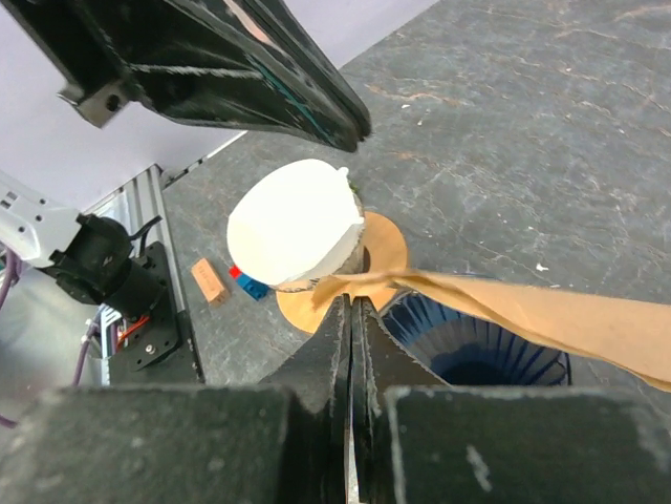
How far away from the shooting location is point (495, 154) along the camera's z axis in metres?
0.502

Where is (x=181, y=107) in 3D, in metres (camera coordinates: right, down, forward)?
(-0.057, -0.054, 0.171)

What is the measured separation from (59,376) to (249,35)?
626mm

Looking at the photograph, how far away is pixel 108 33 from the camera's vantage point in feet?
0.491

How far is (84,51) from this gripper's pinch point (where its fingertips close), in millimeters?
125

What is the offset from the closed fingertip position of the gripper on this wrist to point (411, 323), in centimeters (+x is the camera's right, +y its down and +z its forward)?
(3.4, 2.0, 8.3)

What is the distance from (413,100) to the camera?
617 millimetres

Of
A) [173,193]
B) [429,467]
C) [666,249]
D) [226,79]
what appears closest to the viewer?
[429,467]

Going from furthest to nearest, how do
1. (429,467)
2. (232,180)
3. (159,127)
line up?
(159,127) → (232,180) → (429,467)

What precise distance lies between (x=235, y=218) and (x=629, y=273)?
328 millimetres

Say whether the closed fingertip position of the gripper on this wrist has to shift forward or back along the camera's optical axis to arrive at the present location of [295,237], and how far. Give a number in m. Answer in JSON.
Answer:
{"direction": "forward", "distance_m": 0.164}

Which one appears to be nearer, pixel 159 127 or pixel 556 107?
pixel 556 107

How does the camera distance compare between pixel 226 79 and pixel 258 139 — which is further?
pixel 258 139

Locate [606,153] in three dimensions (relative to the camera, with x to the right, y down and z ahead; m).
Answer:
(0.273, -0.099, 0.442)

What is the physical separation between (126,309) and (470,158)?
1.485 feet

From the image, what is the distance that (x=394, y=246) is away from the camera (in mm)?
369

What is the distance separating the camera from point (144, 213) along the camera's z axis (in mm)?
743

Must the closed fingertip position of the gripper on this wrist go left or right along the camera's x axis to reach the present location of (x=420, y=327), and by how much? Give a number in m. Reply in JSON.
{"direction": "right", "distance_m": 0.039}

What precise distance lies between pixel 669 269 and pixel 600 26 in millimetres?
353

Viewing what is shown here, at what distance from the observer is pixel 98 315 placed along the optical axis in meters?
0.644

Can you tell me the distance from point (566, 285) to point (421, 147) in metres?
0.252

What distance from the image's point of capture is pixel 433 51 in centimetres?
66.0

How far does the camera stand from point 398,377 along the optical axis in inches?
3.14

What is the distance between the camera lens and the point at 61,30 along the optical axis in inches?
5.94

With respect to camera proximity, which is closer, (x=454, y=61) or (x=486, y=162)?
(x=486, y=162)

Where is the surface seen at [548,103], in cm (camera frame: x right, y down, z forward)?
(24.7, -17.2, 51.1)

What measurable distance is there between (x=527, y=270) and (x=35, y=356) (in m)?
0.663
